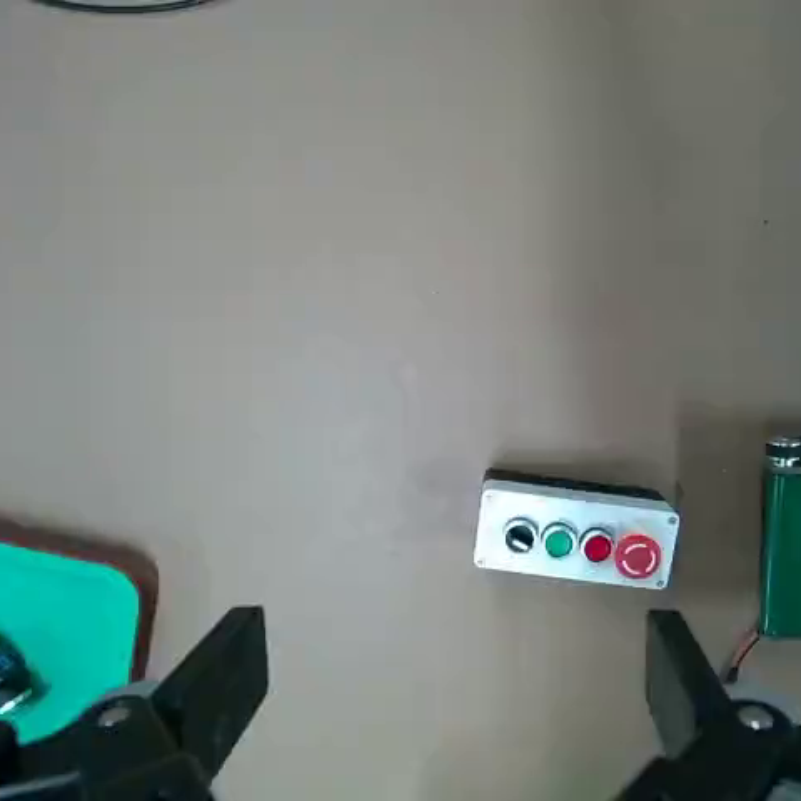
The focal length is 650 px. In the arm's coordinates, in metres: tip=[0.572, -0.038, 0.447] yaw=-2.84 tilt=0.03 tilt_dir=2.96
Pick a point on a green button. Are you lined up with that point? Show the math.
Green button: at (556, 541)
Going straight down, the gripper lands at: (480, 396)
Gap right in the image ≈ 0.064 m
Gap up in the image ≈ -0.115 m
Image right, in the arm's axes = (cos(yaw), sin(yaw)) = (cos(-2.84), sin(-2.84)) = (-0.955, -0.297)
Image up, in the arm's axes = (-sin(yaw), cos(yaw)) = (0.297, -0.955)
Move = gap right × image right + gap up × image up = 0.064 × (-0.955, -0.297) + (-0.115) × (0.297, -0.955) = (-0.095, 0.091) m
Goal = tip + move = (0.572, -0.038) + (-0.095, 0.091) = (0.477, 0.053) m
Distance to move = √((-0.095)² + 0.091²) = 0.132 m
Lined up (within 0.02 m)? 0.132 ≥ 0.02, so no
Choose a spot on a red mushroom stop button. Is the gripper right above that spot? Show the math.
Red mushroom stop button: at (638, 554)
Going straight down, the gripper lands at: (480, 396)
Gap right in the image ≈ 0.131 m
Gap up in the image ≈ -0.125 m
Image right, in the arm's axes = (cos(yaw), sin(yaw)) = (cos(-2.84), sin(-2.84)) = (-0.955, -0.297)
Image up, in the arm's axes = (-sin(yaw), cos(yaw)) = (0.297, -0.955)
Move = gap right × image right + gap up × image up = 0.131 × (-0.955, -0.297) + (-0.125) × (0.297, -0.955) = (-0.162, 0.080) m
Goal = tip + move = (0.572, -0.038) + (-0.162, 0.080) = (0.410, 0.042) m
Distance to move = √((-0.162)² + 0.080²) = 0.181 m
Lined up (within 0.02 m)? 0.181 ≥ 0.02, so no
